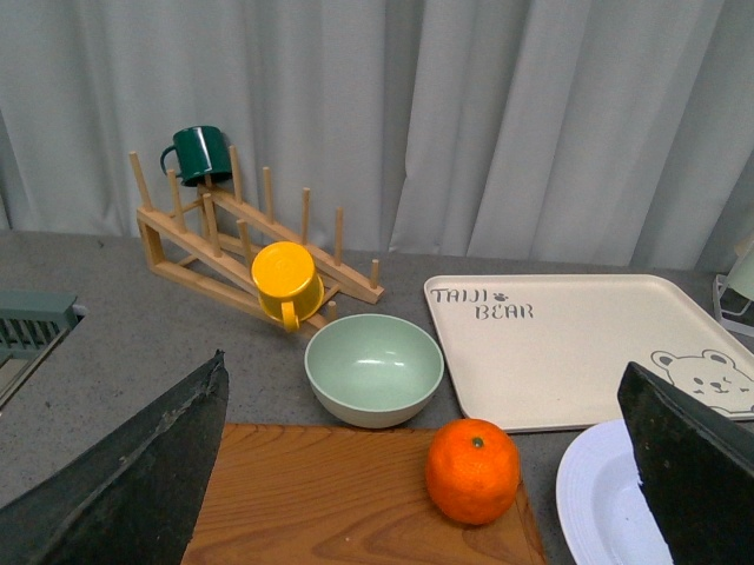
- Could you tell me the width of the orange?
- Roughly 7.2 cm.
- i need the depth for the orange
- It's about 34.1 cm away.
